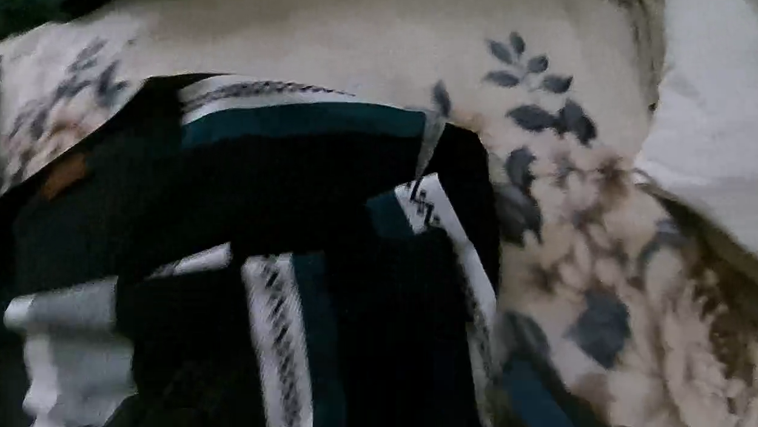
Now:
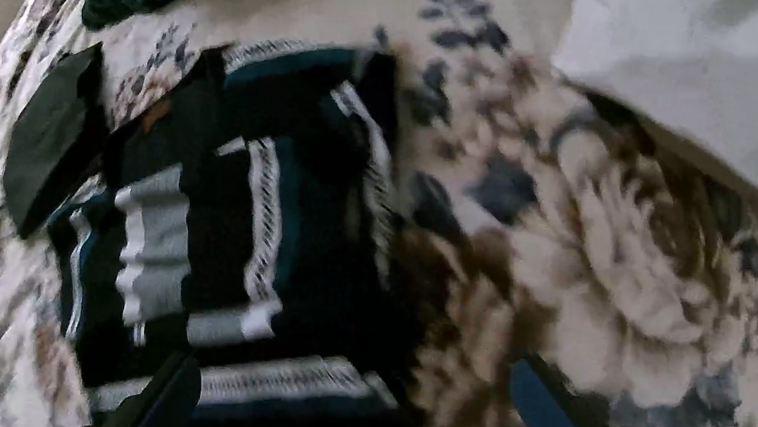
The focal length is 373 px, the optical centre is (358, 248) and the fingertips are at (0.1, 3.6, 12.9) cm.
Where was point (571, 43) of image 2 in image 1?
[659, 144]
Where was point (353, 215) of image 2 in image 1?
[444, 389]
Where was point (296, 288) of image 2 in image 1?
out of view
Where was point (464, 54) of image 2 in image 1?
[551, 144]
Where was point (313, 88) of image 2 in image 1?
[354, 172]
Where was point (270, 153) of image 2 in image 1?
[286, 280]
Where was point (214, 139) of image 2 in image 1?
[171, 239]
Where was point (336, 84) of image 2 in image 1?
[411, 177]
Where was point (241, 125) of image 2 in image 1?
[219, 219]
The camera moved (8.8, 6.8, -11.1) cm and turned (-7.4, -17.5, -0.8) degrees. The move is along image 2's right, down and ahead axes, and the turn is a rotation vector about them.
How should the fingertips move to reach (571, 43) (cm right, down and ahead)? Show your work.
Match in image 1: (659, 144)
Lens distortion: too large to triangulate
Depth by eye: about 21.0 cm
Right of the camera: about 15.6 cm
Down from the camera: about -15.0 cm
Offset = (right, down, depth) - fingertips = (15.6, -15.0, 21.0) - (0.1, 3.6, 12.9) = (15.5, -18.6, 8.1) cm
Would the fingertips close on that exact spot? no
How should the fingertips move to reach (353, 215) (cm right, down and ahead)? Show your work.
Match in image 1: (444, 389)
Lens distortion: small
With the camera's turn undone = (444, 389) rotated by (7.4, 17.5, 0.8) degrees = (569, 352)
Shift in x = 569 - 353 = 216 px
Pixels from centre = 569 - 358 = 211 px
Depth = (focal length * move right - pixels from centre * move ahead) / shift = (373 * 8.8 - 211 * (-11.1)) / 216 = (3282.4 - (-2342.1)) / 216 = 5624.5 / 216 = 26.0 cm
Right of the camera = (x - centre x) * depth / focal length = (353 - 358) * 26.0 / 373 = -0.3 cm
Down from the camera = (y - centre y) * depth / focal length = (215 - 248) * 26.0 / 373 = -2.3 cm
Offset = (right, down, depth) - fingertips = (-0.3, -2.3, 26.0) - (0.1, 3.6, 12.9) = (-0.4, -5.9, 13.1) cm
Would the fingertips close on that exact spot? no
